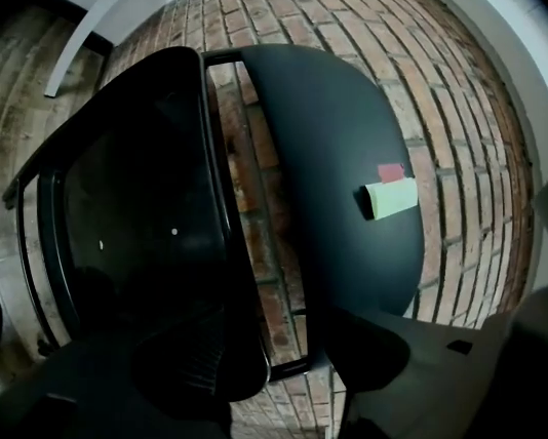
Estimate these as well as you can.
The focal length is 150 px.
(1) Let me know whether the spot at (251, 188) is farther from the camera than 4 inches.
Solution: yep
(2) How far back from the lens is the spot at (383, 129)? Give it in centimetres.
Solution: approximately 15.3 centimetres
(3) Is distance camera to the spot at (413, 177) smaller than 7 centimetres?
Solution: nope
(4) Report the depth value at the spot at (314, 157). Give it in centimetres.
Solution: approximately 15.3 centimetres
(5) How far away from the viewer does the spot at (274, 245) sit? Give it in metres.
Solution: approximately 0.235 metres
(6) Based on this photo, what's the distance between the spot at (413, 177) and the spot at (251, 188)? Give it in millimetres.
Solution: approximately 224 millimetres
